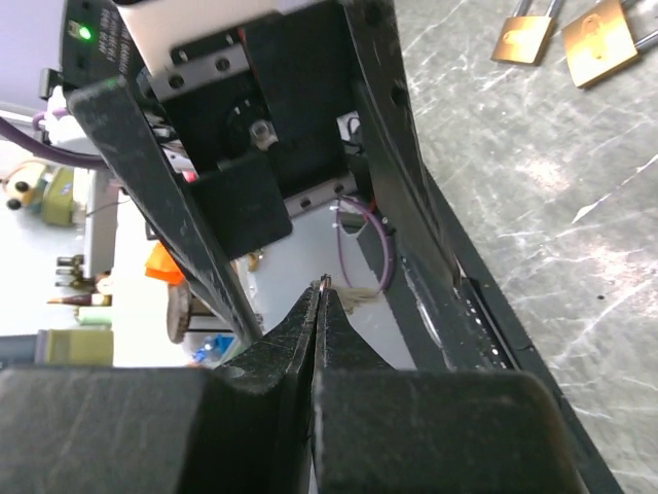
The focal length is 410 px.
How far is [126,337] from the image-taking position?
2292 millimetres

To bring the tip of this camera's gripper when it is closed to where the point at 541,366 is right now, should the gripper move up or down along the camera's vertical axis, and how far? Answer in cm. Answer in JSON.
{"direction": "down", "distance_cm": 10.4}

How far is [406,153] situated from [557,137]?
1.029 feet

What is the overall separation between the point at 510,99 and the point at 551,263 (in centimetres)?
18.9

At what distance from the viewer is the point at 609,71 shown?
1.174 feet

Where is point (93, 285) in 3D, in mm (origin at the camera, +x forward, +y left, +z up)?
(2528, 1534, -257)

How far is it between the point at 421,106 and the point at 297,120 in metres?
0.429

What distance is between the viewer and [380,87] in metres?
0.164

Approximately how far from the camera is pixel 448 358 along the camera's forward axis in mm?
484

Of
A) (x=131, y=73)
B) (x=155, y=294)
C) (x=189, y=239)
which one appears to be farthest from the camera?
(x=155, y=294)

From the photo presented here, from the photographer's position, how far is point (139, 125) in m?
0.146

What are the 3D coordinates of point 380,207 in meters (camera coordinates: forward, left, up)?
(0.205, -0.022, 0.019)

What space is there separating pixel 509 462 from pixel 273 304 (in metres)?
0.885

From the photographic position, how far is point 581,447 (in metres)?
0.363

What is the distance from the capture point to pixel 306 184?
0.214 m

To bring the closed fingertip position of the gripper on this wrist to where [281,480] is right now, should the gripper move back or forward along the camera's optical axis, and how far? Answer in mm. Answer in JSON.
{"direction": "back", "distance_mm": 83}

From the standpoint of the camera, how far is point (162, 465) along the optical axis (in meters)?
0.029

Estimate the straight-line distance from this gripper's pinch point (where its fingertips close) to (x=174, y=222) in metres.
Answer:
0.062

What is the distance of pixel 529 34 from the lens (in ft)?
1.392

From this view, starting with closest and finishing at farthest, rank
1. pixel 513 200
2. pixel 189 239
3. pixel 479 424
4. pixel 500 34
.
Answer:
pixel 479 424 < pixel 189 239 < pixel 513 200 < pixel 500 34

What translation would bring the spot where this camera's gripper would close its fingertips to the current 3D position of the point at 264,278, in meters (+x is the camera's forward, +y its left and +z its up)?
(0.791, 0.161, -0.060)

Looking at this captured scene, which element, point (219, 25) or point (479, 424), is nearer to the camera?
point (479, 424)

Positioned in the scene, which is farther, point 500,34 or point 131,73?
point 500,34

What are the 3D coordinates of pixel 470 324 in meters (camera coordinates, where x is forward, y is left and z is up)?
(0.467, -0.155, -0.092)

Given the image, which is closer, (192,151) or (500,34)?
(192,151)

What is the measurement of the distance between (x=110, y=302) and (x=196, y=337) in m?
0.585

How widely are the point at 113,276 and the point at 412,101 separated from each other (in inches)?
96.95
